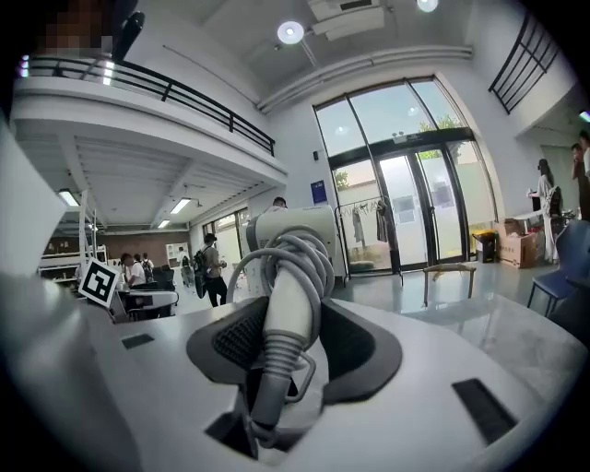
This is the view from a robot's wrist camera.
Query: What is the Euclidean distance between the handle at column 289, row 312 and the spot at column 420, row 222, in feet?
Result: 10.2
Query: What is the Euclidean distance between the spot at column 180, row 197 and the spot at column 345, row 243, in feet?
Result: 13.5
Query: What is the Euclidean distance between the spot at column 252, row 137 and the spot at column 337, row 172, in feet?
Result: 6.6
